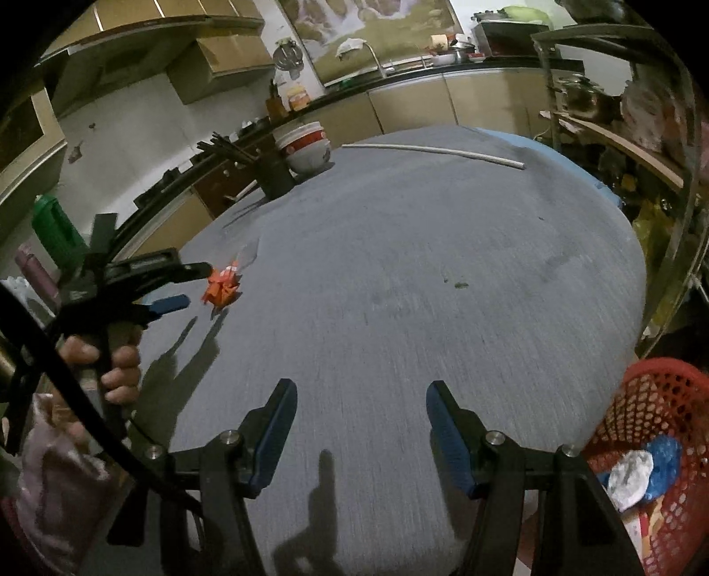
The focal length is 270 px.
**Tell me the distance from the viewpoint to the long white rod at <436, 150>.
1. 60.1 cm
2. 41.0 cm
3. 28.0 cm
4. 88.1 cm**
2. 41.0 cm

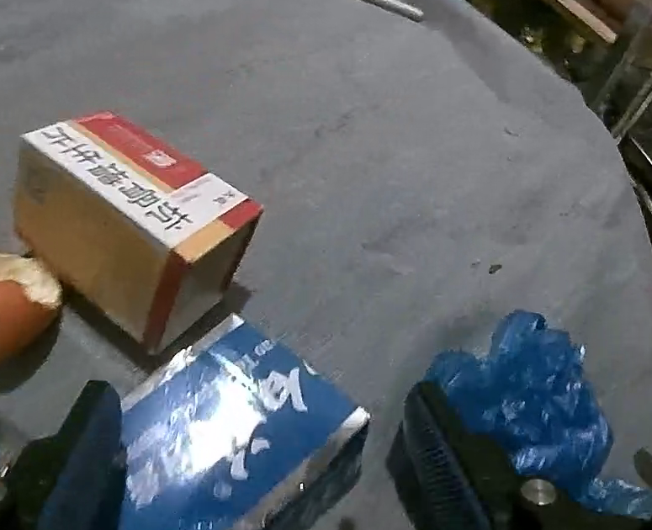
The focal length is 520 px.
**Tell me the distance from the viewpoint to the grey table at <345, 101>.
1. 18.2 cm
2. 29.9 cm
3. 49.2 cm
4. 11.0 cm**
2. 29.9 cm

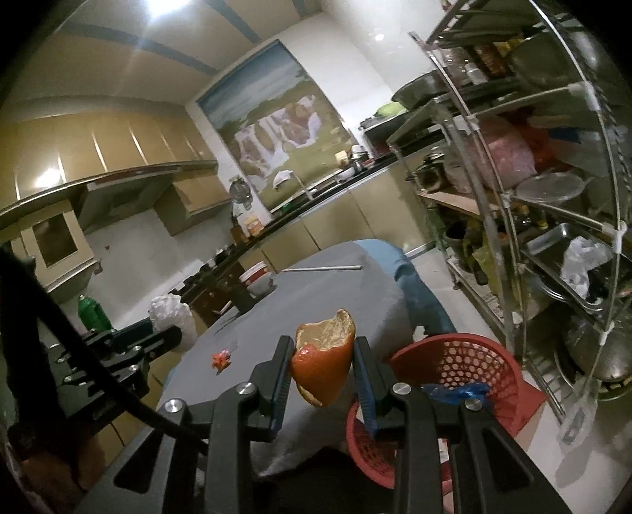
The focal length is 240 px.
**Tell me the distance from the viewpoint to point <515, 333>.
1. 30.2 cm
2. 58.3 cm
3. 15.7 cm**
2. 58.3 cm

